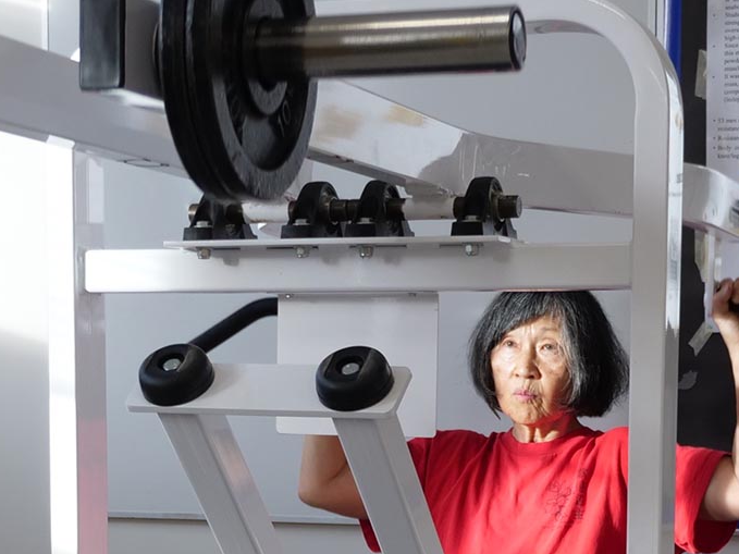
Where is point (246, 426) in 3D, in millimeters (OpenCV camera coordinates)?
(-241, 292, 2535)

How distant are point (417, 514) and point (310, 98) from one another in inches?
19.5

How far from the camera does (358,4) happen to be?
4.43 feet

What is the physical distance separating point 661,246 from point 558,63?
131cm

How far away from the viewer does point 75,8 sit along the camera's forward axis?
259 cm

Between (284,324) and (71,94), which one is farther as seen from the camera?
(284,324)

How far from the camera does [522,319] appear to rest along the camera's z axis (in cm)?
207

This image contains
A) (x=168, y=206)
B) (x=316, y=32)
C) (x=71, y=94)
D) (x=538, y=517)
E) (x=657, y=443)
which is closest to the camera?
(x=316, y=32)

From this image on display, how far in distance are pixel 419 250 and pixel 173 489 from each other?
4.93 feet

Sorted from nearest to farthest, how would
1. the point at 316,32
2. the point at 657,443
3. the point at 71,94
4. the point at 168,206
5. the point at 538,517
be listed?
the point at 316,32 < the point at 71,94 < the point at 657,443 < the point at 538,517 < the point at 168,206

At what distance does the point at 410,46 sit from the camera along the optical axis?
690mm

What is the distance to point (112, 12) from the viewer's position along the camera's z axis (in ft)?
2.25

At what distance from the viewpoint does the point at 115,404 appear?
2614mm

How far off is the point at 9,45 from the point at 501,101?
171 cm

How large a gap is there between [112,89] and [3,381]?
2.11 meters

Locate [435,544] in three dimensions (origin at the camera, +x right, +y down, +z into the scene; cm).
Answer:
(6, 24, 118)

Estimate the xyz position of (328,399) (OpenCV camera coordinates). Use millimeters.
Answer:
(-34, 102, 1075)

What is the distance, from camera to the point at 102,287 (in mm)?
1305

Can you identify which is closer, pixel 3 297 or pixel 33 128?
pixel 33 128

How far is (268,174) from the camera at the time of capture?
0.73 meters

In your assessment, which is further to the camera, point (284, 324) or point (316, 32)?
point (284, 324)

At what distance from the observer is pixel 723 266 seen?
2299mm

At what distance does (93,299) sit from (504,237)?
1.44ft
